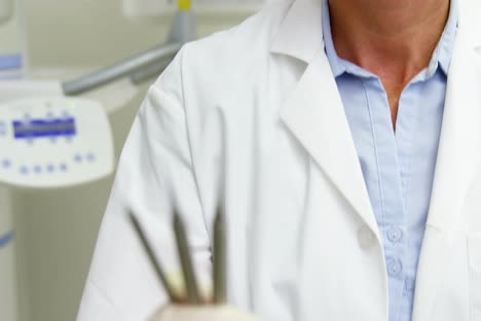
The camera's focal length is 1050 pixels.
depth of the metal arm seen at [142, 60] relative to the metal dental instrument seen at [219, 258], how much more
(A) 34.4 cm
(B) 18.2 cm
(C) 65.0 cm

(C) 65.0 cm

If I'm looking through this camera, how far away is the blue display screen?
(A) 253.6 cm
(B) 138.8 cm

(B) 138.8 cm

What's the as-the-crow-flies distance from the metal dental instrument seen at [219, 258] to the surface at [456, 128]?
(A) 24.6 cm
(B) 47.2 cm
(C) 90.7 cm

(B) 47.2 cm

